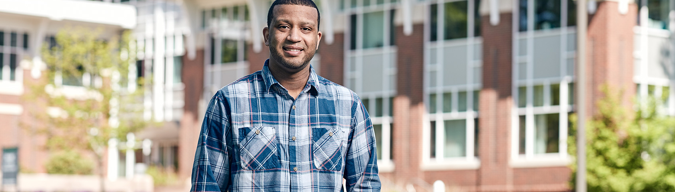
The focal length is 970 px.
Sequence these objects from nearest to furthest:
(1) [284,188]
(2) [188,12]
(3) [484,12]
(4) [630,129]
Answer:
(1) [284,188]
(4) [630,129]
(3) [484,12]
(2) [188,12]

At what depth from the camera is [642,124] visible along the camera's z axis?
27068mm

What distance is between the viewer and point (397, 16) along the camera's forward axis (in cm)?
3447

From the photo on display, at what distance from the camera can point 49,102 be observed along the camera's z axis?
32041 mm

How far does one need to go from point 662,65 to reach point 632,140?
402 centimetres

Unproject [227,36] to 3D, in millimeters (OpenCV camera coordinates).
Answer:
(-4578, -2506, 40391)

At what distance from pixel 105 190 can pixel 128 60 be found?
8.73m

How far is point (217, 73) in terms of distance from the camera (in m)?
40.6

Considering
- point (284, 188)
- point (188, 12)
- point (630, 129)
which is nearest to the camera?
point (284, 188)

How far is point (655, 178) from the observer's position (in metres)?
25.7

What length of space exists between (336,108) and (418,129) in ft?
97.7

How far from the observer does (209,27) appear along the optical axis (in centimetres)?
4117

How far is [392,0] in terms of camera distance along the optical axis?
34655 millimetres

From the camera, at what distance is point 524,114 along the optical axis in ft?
101

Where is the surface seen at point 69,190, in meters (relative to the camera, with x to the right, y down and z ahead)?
(-10.74, 3.78, 38.67)

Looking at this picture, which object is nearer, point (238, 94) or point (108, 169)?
point (238, 94)

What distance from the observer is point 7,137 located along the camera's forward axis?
145 ft

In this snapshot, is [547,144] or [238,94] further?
[547,144]

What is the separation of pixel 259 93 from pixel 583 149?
16.7 m

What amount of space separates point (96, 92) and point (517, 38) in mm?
14118

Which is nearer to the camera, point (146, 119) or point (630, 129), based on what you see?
point (630, 129)

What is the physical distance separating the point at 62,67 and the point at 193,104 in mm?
9989

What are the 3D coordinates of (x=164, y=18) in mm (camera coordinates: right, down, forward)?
(-7884, -3514, 44007)
